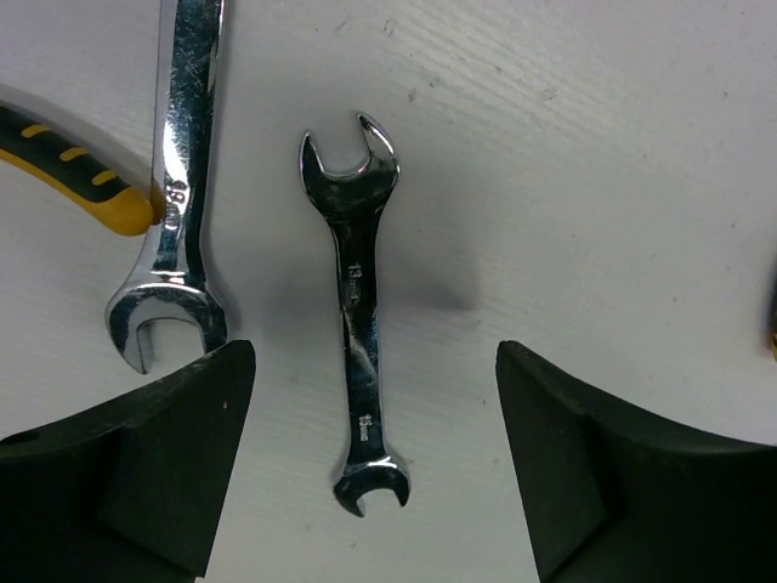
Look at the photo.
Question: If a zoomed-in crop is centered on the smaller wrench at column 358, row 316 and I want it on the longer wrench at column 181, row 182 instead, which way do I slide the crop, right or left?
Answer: left

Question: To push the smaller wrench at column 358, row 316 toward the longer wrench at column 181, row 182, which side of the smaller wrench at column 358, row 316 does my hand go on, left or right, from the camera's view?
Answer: right

